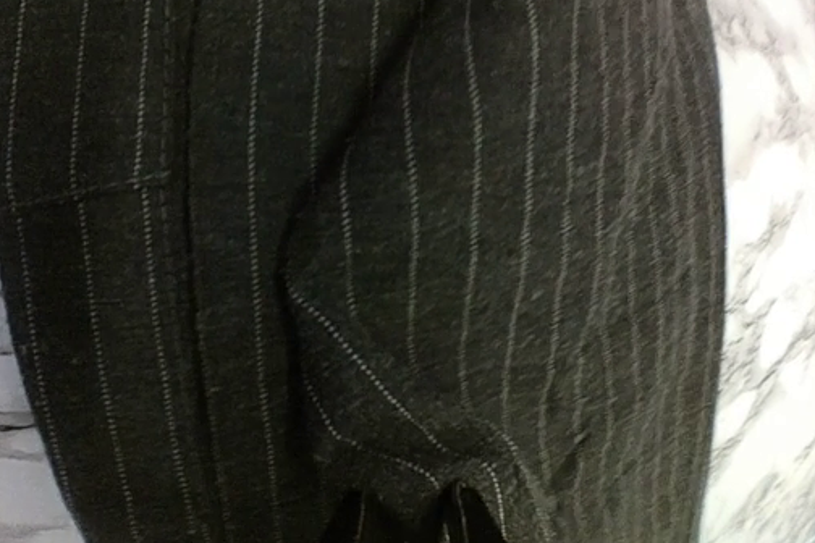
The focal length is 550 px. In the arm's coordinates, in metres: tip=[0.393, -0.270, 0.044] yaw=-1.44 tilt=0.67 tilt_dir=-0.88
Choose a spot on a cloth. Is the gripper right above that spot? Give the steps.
Cloth: at (350, 109)
Going straight down, the gripper lands at: (386, 490)
Error right in the image: about 0.000 m
Error up in the image: about 0.075 m
Image right, in the arm's axes = (cos(yaw), sin(yaw)) = (cos(-1.44), sin(-1.44)) = (0.130, -0.991)
Image up, in the arm's axes = (-sin(yaw), cos(yaw)) = (0.991, 0.130)
Move = error right * image right + error up * image up = 0.000 * (0.130, -0.991) + 0.075 * (0.991, 0.130) = (0.074, 0.010) m
Goal = tip + move = (0.393, -0.270) + (0.074, 0.010) = (0.467, -0.260) m
Distance to move = sqrt(0.074^2 + 0.010^2) = 0.075 m
Lined up (within 0.02 m)? 0.075 >= 0.02, so no
